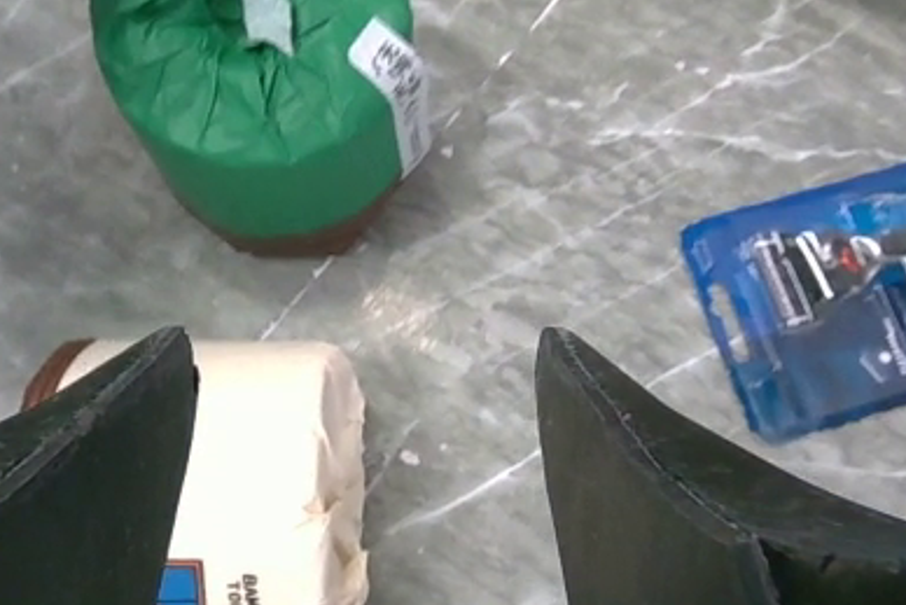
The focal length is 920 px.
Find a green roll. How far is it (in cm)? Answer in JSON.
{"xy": [248, 22], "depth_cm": 31.9}
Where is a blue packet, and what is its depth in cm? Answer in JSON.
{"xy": [876, 290], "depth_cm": 39.5}
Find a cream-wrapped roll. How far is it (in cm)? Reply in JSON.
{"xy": [265, 580], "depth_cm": 28.9}
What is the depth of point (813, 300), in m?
0.399
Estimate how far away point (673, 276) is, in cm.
41.5
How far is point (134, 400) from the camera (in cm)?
11.6
